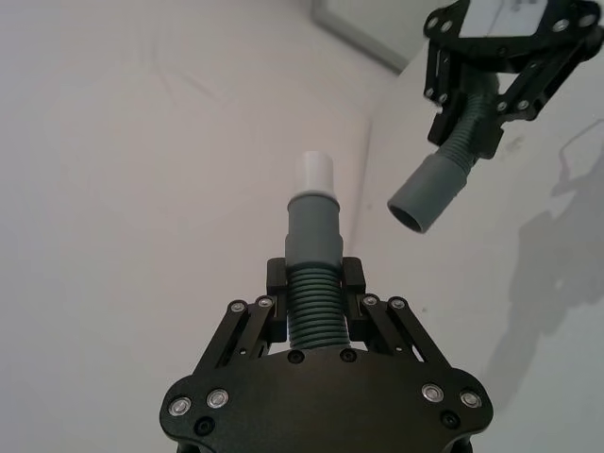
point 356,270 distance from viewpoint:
14.5 cm.
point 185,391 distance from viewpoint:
9.2 cm.
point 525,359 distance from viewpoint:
21.4 cm.
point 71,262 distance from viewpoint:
42.2 cm.
